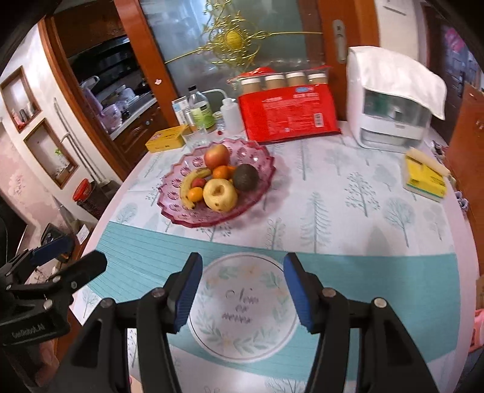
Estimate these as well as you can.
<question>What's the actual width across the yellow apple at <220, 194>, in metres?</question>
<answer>0.070</answer>
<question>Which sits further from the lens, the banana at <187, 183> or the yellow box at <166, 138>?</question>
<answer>yellow box</answer>
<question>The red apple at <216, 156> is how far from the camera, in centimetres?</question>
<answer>42.7</answer>
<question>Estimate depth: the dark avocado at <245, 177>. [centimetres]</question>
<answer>36.7</answer>
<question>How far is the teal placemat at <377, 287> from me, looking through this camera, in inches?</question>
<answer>9.4</answer>
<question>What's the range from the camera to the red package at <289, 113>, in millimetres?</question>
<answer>457</answer>
